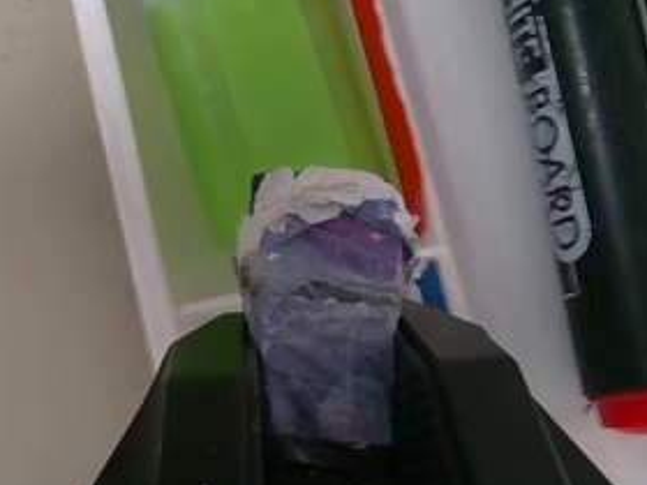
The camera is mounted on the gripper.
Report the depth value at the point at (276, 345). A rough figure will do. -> ~3 inches
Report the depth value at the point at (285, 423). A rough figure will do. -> ~3 inches
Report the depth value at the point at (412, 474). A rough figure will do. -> ~3 inches
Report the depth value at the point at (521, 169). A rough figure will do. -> ~6 inches
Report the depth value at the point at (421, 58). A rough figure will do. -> ~6 inches
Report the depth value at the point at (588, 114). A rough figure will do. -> ~6 inches
